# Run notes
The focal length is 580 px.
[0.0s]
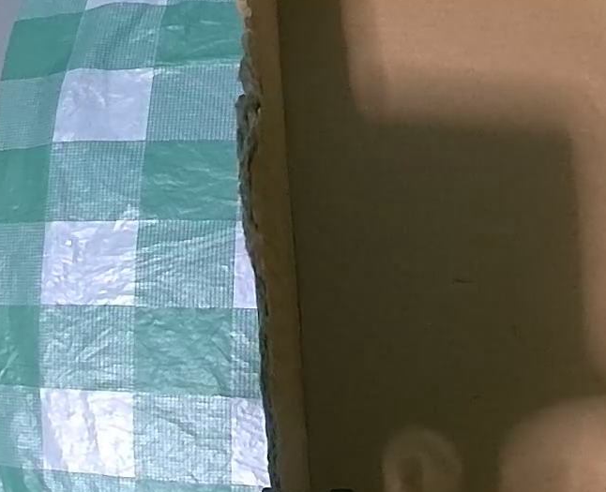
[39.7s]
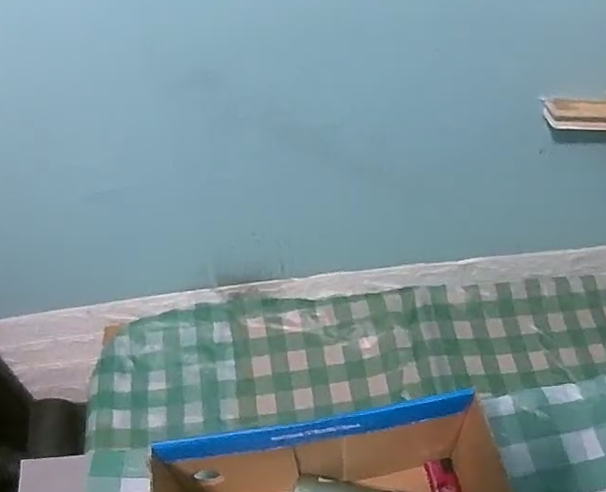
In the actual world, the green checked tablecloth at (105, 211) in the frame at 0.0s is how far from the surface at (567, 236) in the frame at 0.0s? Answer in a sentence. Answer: It's about 161 mm.
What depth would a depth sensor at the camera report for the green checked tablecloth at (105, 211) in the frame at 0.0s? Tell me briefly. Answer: Maybe 193 mm.
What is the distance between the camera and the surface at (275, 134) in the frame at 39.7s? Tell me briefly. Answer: About 767 mm from the camera.
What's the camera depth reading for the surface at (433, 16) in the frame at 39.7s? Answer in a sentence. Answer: I'd say 655 mm.
